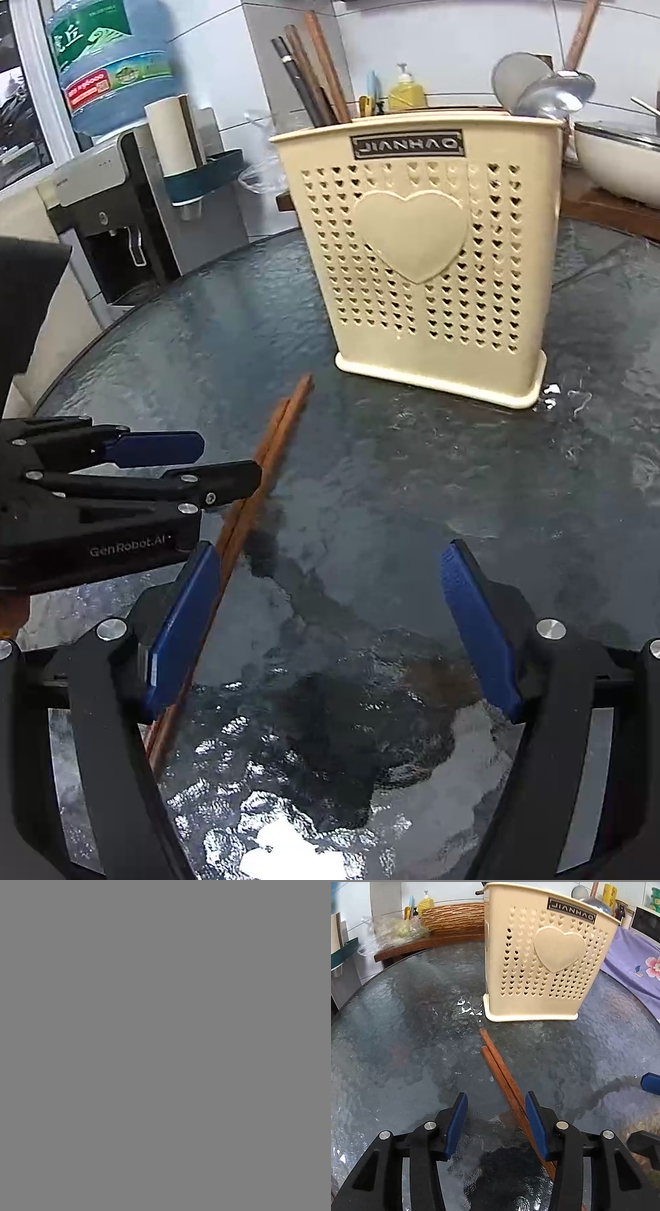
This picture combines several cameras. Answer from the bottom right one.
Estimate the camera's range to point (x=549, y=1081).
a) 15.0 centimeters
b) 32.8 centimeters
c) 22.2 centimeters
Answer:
a)
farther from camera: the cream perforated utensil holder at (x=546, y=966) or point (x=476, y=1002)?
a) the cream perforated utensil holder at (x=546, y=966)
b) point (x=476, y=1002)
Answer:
b)
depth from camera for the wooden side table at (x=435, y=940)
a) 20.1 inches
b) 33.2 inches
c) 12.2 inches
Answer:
a)
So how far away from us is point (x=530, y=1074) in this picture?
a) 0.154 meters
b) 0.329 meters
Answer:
a)
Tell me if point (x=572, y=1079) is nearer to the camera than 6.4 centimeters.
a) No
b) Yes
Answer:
a)
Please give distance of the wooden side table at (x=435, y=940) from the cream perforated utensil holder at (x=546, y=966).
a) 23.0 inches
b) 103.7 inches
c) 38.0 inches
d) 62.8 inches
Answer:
a)
